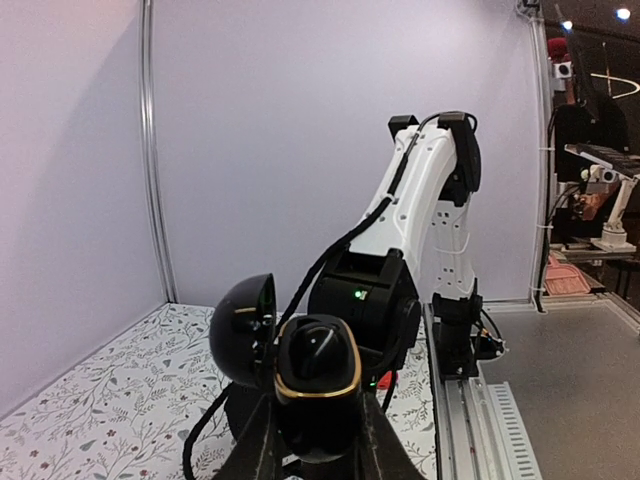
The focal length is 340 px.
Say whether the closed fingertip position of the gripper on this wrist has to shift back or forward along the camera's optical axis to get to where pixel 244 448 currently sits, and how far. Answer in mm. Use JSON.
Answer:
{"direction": "back", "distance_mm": 29}

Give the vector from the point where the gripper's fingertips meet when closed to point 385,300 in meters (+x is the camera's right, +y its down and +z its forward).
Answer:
(0.047, -0.006, 0.139)

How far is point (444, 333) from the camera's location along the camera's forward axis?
1.919ft

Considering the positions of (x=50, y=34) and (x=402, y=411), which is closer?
(x=402, y=411)

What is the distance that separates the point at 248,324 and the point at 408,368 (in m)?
0.537

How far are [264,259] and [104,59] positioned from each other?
0.681 meters

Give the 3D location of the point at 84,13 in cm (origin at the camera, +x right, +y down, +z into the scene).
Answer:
(-56.0, -53.5, 56.7)

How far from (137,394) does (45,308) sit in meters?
0.275

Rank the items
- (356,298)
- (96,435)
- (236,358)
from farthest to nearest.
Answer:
(96,435), (356,298), (236,358)

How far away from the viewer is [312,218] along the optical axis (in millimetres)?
829

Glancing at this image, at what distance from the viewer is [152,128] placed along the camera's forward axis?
0.864 meters

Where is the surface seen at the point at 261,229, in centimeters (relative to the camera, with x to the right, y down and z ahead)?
(-14.2, -1.6, 86.5)

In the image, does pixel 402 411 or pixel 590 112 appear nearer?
pixel 402 411

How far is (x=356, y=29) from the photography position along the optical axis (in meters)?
0.697

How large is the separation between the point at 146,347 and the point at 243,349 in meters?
0.699

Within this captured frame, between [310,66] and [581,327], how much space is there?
871mm

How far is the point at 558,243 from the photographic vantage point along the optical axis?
1.091 metres

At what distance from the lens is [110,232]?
2.447 ft

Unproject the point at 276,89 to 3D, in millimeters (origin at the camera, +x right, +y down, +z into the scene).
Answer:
(-98, -354, 773)

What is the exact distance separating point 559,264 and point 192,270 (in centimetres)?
110.0

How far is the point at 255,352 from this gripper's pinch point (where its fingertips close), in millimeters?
28

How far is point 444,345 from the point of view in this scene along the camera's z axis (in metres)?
0.584

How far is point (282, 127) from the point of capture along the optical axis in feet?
2.599

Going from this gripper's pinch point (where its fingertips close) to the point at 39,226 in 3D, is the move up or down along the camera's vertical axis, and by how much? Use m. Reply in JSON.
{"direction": "up", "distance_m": 0.070}

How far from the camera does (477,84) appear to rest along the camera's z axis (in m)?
0.668

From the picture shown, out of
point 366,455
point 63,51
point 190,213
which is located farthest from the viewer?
point 190,213

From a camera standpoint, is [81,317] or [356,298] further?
[81,317]
